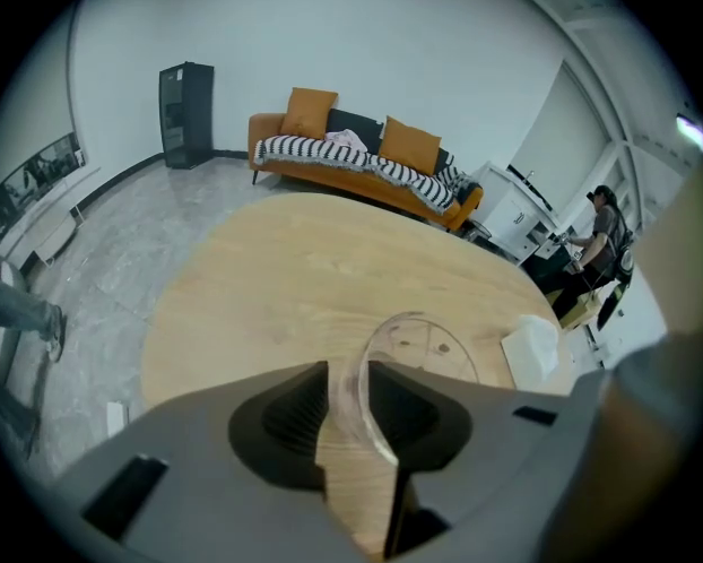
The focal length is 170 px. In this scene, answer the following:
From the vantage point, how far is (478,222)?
1397 mm

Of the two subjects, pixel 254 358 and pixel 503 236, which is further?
pixel 503 236

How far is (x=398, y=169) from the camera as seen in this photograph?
1081 mm

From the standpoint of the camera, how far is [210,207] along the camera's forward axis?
0.887m

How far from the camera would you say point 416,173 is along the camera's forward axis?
1.164m

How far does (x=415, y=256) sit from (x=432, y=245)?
79 mm

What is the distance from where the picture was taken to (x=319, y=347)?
0.524 feet

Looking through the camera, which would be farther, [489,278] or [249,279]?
[489,278]

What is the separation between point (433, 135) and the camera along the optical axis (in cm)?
112.8

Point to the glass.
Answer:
(425, 349)

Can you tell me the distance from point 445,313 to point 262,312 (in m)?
0.244

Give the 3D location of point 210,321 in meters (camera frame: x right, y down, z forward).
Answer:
(-0.140, 0.040, 0.139)

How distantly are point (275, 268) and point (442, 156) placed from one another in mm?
1848

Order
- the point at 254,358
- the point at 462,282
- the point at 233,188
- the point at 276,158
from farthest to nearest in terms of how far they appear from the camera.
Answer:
the point at 233,188 > the point at 276,158 > the point at 462,282 > the point at 254,358

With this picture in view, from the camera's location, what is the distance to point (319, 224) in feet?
0.927

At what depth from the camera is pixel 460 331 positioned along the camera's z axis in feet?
0.726

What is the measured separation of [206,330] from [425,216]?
138.1 cm

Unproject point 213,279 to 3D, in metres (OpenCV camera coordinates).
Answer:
(-0.160, -0.002, 0.166)
